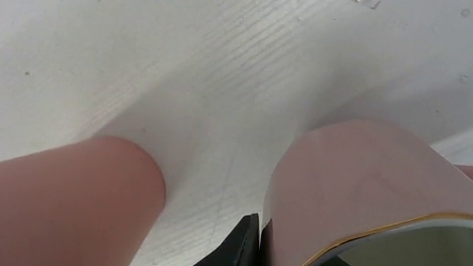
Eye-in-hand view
Seen from behind a backlit sign showing this photo, does the mug at x=364, y=199 appear to the right or left of the coral-pink tumbler at x=60, y=217?
left
The mug at x=364, y=199 sits toward which compass direction, west or east, if this photo was taken with the camera level and looking south?
west
